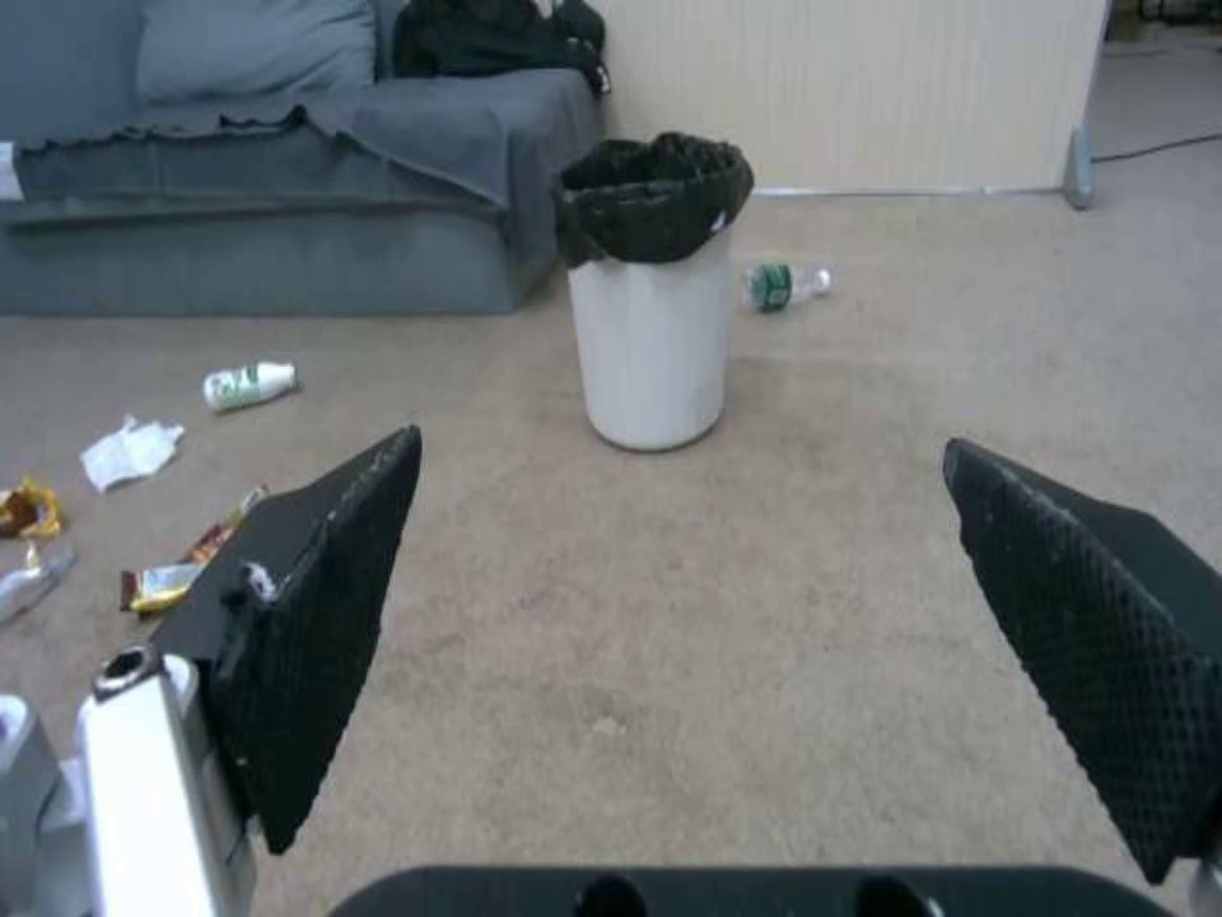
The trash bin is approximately 21.2 cm in width.
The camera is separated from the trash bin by 69.0 cm.
